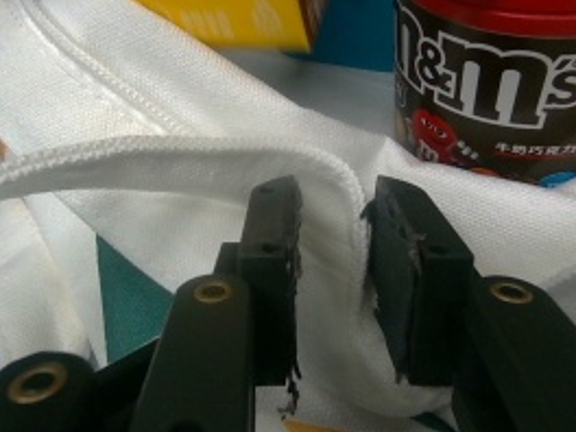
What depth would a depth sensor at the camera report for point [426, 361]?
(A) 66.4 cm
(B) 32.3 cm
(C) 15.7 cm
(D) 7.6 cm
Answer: (D) 7.6 cm
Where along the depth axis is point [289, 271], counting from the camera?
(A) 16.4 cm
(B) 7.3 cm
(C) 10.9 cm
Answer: (B) 7.3 cm
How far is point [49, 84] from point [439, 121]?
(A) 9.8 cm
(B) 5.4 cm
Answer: (A) 9.8 cm
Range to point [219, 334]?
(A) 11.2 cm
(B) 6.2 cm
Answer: (B) 6.2 cm
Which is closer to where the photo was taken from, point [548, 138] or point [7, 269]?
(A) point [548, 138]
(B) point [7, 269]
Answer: (A) point [548, 138]
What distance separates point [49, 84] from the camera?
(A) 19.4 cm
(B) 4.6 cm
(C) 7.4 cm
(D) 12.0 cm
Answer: (D) 12.0 cm
